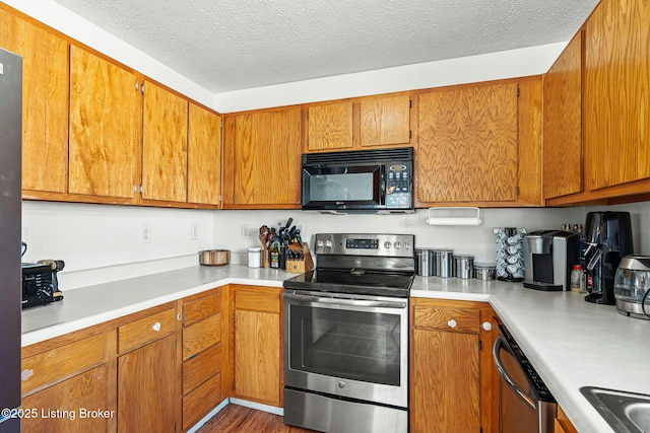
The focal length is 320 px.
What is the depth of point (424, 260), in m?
2.213
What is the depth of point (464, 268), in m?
2.109
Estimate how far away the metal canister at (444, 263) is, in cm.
215.2
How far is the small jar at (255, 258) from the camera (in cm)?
252.1
